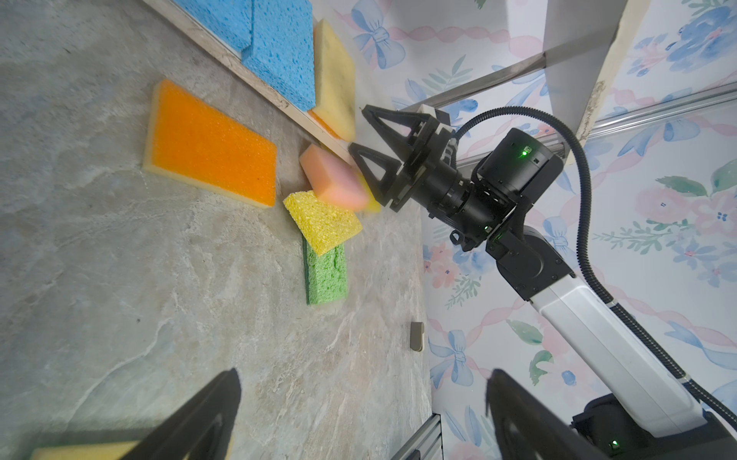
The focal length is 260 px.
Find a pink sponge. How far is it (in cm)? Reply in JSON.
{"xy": [334, 178], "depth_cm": 34.0}
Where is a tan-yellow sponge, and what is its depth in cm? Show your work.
Position in the image: (328, 224)
Opposite edges: (308, 191), (340, 243)
Span in pixels = sqrt((340 - 308)^2 + (243 - 191)^2) = 61 px
True span: about 7.6 cm
Depth = focal length * true span / span in pixels = 260 * 7.6 / 61 = 32.4 cm
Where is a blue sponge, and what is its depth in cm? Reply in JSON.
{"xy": [280, 53], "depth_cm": 23.8}
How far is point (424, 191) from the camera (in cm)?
31.6
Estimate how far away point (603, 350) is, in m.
0.283
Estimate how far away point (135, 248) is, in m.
0.192
